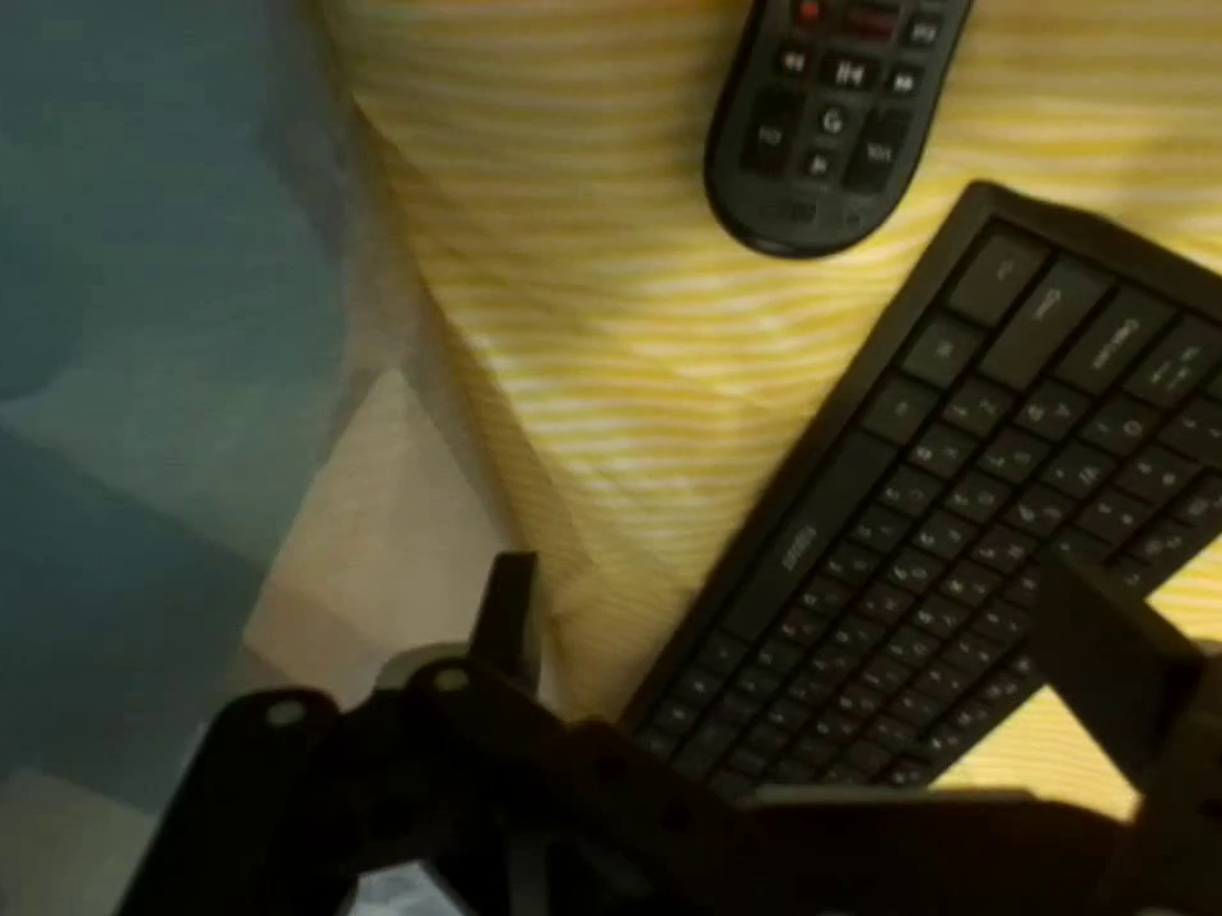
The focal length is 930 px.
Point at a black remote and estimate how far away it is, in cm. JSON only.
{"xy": [830, 97], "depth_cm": 21.2}
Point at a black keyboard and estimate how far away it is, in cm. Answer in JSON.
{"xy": [1085, 398], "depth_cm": 27.1}
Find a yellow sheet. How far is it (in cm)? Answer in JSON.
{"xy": [1214, 118], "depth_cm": 22.3}
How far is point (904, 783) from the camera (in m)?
0.389
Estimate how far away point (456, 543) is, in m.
0.343
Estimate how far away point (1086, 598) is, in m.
0.142
